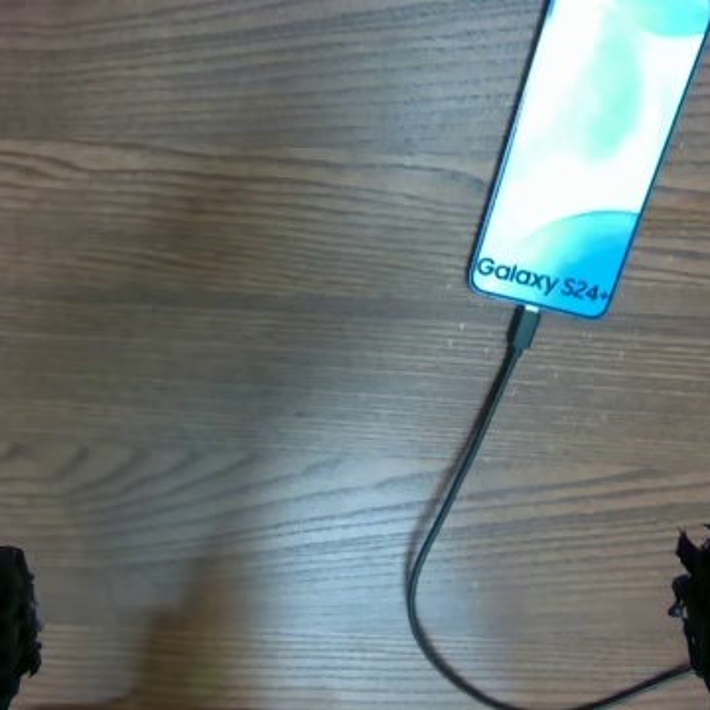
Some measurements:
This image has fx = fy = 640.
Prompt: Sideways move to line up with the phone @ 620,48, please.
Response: Right: 12.8 centimetres

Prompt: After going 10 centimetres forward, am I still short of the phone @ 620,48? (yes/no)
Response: Yes

